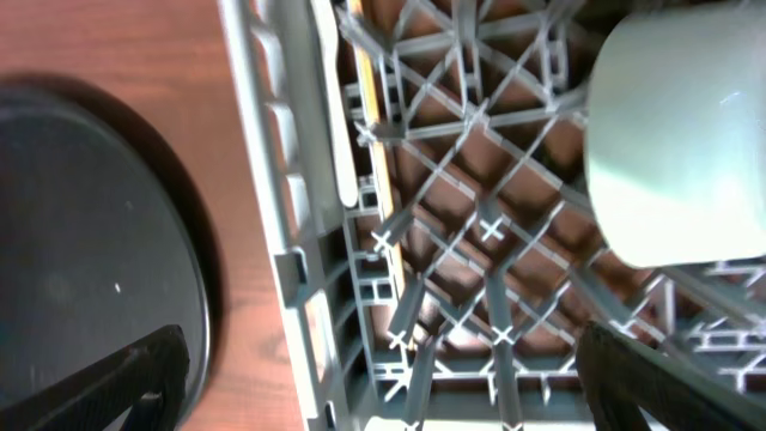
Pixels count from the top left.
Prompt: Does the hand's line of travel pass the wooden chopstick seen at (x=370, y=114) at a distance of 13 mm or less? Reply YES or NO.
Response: NO

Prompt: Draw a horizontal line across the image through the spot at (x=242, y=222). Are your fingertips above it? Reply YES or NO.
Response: NO

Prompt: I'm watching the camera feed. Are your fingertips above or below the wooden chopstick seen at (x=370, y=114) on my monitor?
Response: below

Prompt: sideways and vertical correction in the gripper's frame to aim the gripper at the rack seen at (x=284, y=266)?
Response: 50 mm to the left, 38 mm down

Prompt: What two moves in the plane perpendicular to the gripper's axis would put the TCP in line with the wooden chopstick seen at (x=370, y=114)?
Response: 7 mm to the left, 24 mm up

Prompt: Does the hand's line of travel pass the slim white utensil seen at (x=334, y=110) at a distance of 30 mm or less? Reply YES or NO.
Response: NO

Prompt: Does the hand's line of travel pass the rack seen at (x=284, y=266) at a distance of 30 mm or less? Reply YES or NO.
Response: NO

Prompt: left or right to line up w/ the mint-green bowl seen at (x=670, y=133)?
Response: right

